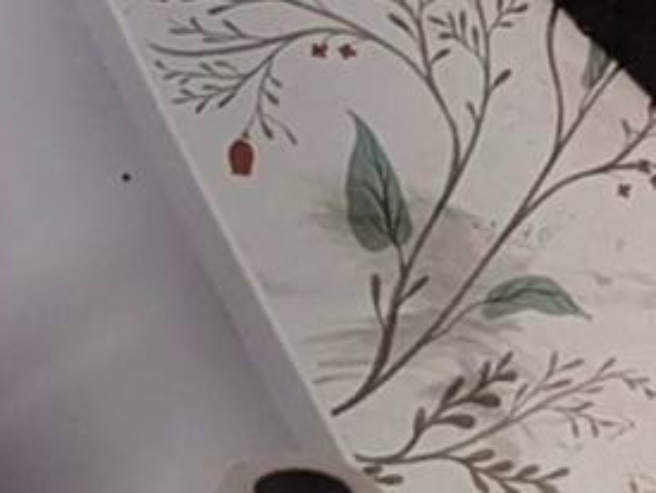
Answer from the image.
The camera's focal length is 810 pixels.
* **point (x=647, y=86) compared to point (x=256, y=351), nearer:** Point (x=256, y=351).
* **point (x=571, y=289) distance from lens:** 0.184 m.
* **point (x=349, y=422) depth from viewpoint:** 0.167 m.
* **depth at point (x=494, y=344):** 0.177 m.
